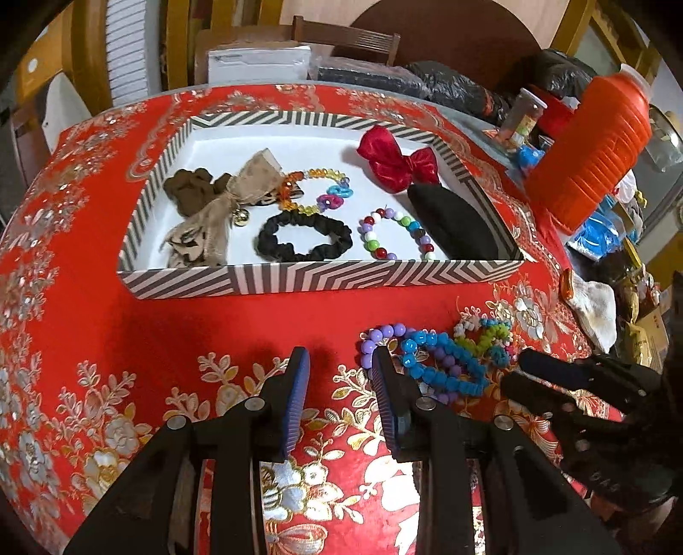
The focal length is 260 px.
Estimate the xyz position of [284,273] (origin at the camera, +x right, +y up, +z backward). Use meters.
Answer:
(-0.034, 0.008, -0.153)

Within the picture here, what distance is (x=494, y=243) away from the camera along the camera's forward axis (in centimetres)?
21.2

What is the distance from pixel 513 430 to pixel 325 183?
0.813 ft

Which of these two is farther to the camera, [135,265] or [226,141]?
[226,141]

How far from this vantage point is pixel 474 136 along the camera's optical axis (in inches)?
19.32

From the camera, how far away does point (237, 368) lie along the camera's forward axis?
14.5 centimetres

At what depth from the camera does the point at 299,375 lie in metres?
0.10

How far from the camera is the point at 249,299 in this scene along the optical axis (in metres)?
0.17

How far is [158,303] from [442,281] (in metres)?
0.22

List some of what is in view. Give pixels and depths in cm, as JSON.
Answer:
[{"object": "ruffled black scrunchie", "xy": [303, 237], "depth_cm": 20.5}, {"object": "chevron-striped box", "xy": [325, 278], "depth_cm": 16.6}, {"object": "satin red bow", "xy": [397, 160], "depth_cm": 26.4}, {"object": "embroidered red table", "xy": [214, 325], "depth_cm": 15.5}]

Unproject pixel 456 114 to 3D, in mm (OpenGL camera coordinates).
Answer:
(321, 482, -566)

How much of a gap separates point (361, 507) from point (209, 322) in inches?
5.93

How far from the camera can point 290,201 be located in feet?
0.70

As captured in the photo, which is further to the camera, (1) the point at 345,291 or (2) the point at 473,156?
(2) the point at 473,156

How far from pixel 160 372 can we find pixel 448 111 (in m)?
0.79

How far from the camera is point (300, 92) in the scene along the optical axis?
1.292 ft

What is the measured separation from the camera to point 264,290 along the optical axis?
16.7 centimetres

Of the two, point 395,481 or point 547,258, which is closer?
point 395,481
